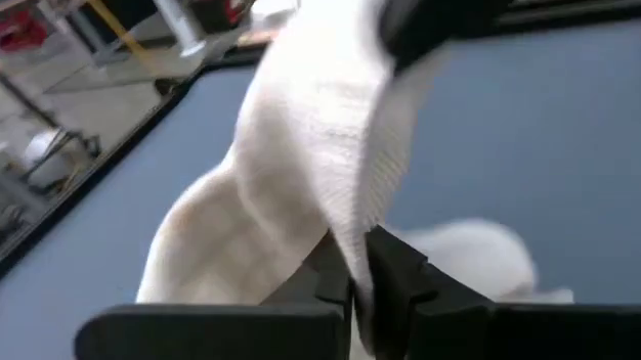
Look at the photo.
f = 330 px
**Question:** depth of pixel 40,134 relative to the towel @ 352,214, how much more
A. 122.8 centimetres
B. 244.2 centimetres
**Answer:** B

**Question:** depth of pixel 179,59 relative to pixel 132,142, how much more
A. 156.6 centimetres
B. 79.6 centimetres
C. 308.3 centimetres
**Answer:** C

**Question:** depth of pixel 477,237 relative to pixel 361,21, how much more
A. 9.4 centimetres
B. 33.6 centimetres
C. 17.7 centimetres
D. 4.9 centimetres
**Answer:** C

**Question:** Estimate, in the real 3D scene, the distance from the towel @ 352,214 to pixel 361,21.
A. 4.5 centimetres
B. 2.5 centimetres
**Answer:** A

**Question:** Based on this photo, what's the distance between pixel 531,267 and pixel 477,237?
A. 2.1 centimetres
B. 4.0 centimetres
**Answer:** B

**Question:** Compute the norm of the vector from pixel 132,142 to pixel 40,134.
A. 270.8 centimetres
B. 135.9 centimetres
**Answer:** A

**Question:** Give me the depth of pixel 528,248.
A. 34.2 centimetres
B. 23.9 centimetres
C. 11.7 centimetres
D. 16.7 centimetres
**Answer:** B

